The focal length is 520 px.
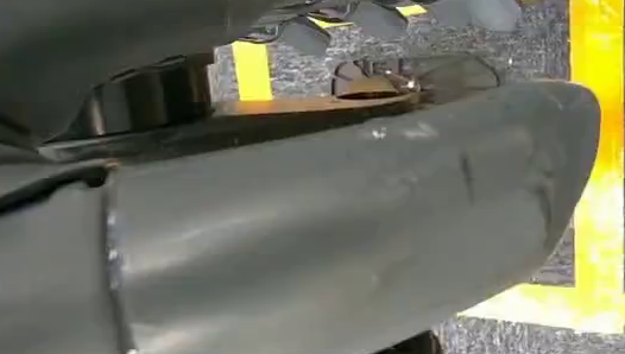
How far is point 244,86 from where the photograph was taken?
2.795ft

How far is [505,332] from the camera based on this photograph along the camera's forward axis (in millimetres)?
744

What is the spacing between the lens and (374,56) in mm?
735

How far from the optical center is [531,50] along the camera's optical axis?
2.097 feet

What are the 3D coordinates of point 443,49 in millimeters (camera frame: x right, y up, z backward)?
(183, 178, -691)

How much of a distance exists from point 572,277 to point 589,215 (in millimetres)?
93

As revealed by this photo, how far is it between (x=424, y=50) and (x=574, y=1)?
20.5cm

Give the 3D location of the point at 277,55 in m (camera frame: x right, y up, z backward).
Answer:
(-0.053, 0.193, -0.818)

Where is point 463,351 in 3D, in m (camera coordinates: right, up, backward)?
(0.232, -0.265, -0.779)

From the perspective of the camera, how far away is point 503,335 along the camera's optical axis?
2.450 feet

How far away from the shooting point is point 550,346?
71.9 cm

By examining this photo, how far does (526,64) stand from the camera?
646 millimetres

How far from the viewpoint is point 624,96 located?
1.975ft

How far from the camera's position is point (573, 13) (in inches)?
23.87
